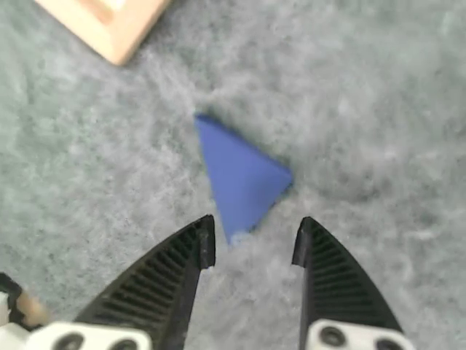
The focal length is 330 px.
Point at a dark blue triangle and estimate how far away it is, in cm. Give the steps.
Position in the image: (239, 179)
Opposite edges: (210, 180), (276, 160)
Apparent size = sqrt((276 - 210)**2 + (180 - 160)**2) = 69 px
Actual size ~ 3.0 cm
Distance from the camera = focal length * actual size / apparent size = 330 * 3.0 / 69 = 14.3 cm
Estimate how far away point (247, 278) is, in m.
0.173
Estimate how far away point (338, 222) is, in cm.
15.2
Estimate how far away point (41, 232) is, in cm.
16.7
